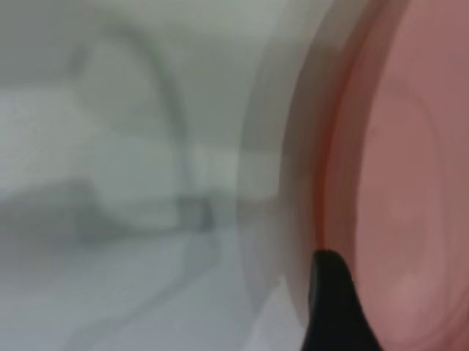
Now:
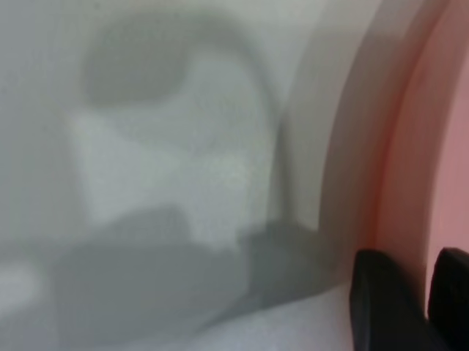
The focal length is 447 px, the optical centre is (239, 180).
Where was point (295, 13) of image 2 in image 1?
[285, 25]
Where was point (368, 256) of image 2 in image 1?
on the gripper
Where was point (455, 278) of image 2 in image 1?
on the gripper
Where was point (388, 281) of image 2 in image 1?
on the gripper
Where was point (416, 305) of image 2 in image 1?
on the gripper
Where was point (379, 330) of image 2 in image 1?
on the gripper
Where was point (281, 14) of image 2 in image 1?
[274, 26]
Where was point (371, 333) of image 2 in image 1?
on the gripper
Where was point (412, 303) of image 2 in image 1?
on the gripper
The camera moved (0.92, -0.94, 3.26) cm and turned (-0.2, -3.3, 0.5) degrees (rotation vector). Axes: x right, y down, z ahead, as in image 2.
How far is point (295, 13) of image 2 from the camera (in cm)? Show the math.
Match in image 1: (285, 25)
Lens distortion: small
Corrected for the turn = (285, 25) rotated by (0.2, 3.3, -0.5) degrees = (310, 22)
Disparity in x = 310 - 295 = 15 px
Pixels from centre = 310 - 239 = 71 px
Depth = (focal length × move right - pixels from centre × move ahead) / disparity = (447 × 0.92 - 71 × 3.26) / 15 = (411.24 - 231.46) / 15 = 179.78 / 15 = 12.0 cm
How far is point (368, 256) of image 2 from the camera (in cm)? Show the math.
Match in image 1: it moves with the camera, so can't triangulate
Depth by eye ≈ 12.0 cm
